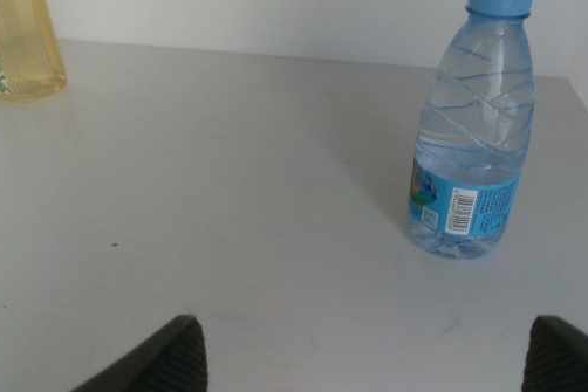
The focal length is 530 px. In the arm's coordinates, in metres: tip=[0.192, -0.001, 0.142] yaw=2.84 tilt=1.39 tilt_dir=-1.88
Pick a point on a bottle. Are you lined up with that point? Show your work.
Bottle: pixel (477, 111)
Where the gripper would land if it went straight down: below the image
Gap right in the image ~ 0.066 m
Gap up in the image ~ 0.181 m
Image right, in the arm's axes = (cos(yaw), sin(yaw)) = (cos(2.84), sin(2.84)) = (-0.955, 0.297)
Image up, in the arm's axes = (-sin(yaw), cos(yaw)) = (-0.297, -0.955)
Move = gap right * image right + gap up * image up = 0.066 * (-0.955, 0.297) + 0.181 * (-0.297, -0.955) = (-0.117, -0.153) m
Target = tip + move = (0.192, -0.001) + (-0.117, -0.153) = (0.075, -0.154) m
Length of the move = sqrt((-0.117)**2 + (-0.153)**2) = 0.193 m
Lined up (within 0.02 m)? 0.193 >= 0.02, so no
